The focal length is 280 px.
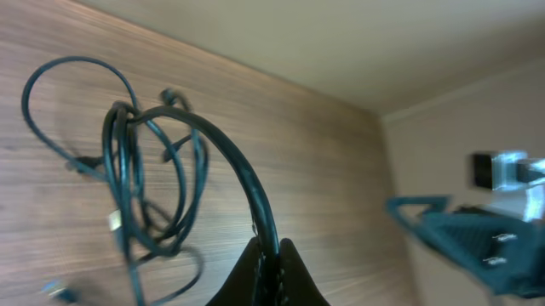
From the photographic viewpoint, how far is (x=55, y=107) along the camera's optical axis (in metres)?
0.358

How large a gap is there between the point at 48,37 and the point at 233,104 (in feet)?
0.988

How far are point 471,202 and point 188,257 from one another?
77.6 centimetres

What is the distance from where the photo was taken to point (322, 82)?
721mm

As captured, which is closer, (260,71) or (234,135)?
(234,135)

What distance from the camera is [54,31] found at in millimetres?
381

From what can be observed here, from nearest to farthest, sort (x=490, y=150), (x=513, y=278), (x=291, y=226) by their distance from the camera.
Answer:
(x=513, y=278) < (x=291, y=226) < (x=490, y=150)

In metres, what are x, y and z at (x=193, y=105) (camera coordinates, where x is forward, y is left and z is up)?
(0.497, 0.143, 0.087)

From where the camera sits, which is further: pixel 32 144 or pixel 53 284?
pixel 32 144

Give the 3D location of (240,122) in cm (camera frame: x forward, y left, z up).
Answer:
(56.0, 6.6, 6.3)

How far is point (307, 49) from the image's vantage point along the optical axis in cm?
59.4

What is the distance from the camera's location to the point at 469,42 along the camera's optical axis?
24.92 inches

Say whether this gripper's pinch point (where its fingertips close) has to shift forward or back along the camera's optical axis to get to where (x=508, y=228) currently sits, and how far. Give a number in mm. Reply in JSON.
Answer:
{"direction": "forward", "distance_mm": 130}

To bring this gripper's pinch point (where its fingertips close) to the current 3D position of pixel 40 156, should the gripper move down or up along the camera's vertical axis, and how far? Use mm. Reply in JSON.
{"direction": "up", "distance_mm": 30}

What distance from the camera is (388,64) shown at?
2.230ft

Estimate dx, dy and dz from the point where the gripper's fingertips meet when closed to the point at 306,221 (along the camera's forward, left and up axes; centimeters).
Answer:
(50.8, -7.3, -11.4)

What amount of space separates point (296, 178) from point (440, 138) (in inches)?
20.74

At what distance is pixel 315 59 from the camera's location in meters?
0.629

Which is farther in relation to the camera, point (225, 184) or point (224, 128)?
point (224, 128)

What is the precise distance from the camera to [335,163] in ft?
2.411

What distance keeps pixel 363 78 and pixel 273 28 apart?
0.316 metres

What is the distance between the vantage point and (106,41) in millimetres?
425

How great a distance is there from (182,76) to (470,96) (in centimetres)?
80.1

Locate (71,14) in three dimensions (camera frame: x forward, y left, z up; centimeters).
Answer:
(40.3, 29.6, 20.5)

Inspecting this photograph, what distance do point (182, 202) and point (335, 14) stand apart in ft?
1.399

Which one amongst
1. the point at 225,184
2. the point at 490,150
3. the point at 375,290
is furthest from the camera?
the point at 490,150

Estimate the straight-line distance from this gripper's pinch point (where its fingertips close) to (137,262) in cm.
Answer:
33.5
